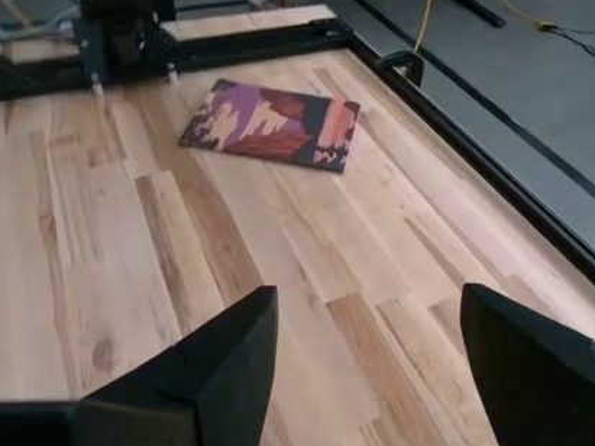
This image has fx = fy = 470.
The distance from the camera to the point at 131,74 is 702 millimeters.
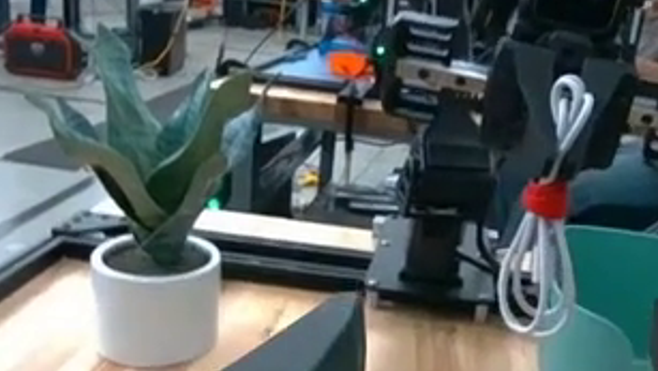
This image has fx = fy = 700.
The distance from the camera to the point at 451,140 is 646 millimeters.
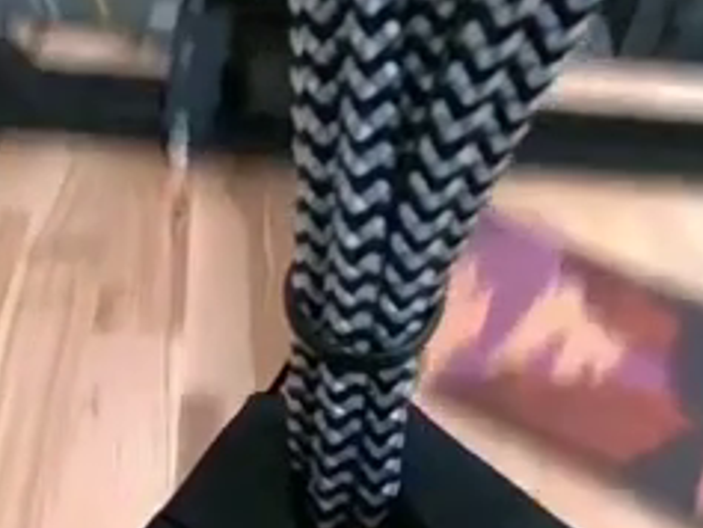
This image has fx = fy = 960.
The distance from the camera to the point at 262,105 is 592 millimeters.
